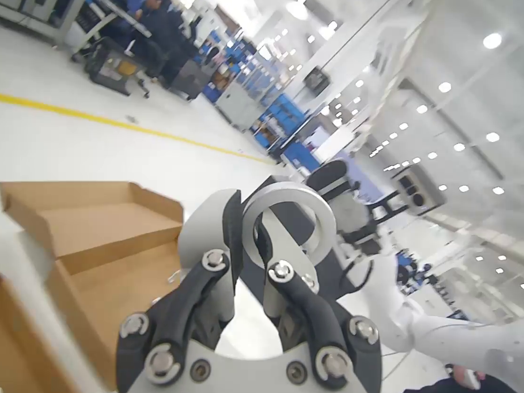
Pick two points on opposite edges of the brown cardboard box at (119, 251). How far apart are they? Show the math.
Actual span ≈ 32.9 cm
Endpoints: (49, 290), (182, 216)
Apparent span = √((182 − 49)² + (290 − 216)²) = 152 px
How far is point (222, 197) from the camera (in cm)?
11.9
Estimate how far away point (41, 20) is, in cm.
199.6
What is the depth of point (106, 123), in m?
2.088
